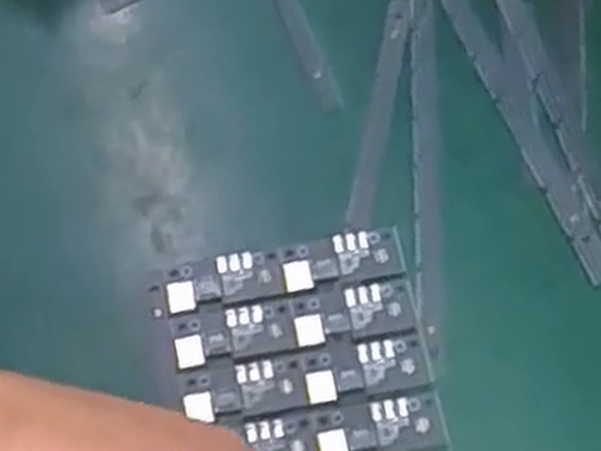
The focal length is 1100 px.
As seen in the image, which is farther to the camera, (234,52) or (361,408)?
(234,52)

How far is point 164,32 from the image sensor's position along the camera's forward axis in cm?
26.1

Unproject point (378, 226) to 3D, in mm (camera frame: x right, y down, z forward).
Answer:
(17, 0, 239)

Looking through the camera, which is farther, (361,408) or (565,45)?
(565,45)

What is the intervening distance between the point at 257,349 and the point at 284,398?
0.038 ft

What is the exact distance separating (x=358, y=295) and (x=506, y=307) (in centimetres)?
3.1

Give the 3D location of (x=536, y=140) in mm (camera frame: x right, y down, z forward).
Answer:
(52, -19, 250)

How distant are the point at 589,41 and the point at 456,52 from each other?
0.101 feet

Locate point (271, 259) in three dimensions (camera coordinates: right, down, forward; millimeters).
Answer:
(-6, 7, 237)

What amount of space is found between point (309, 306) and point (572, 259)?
0.056 m

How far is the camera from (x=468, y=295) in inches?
9.24

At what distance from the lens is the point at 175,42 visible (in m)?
0.260

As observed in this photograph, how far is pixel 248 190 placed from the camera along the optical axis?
0.799 ft

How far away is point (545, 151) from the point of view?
0.814ft

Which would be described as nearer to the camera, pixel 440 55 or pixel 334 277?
pixel 334 277

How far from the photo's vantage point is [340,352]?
0.229 meters

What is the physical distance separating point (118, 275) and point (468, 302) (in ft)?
0.246

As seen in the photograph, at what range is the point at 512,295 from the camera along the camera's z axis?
235 millimetres

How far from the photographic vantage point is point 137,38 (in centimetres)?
26.1

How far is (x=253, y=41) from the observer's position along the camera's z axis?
0.849 feet
